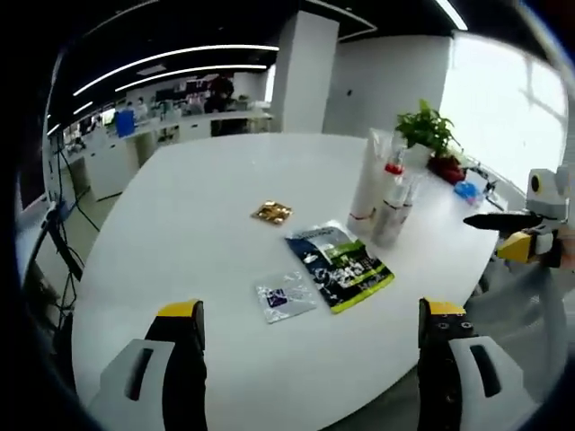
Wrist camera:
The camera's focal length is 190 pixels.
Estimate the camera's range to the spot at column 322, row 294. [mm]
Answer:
230 mm.
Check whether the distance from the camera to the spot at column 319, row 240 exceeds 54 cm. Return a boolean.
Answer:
False
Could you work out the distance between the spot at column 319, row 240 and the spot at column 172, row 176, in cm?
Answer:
49 cm
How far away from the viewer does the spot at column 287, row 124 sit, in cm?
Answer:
The camera is 255 cm from the spot at column 287, row 124.
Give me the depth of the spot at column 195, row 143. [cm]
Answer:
81 cm from the camera.
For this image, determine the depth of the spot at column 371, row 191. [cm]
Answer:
30 cm or so.
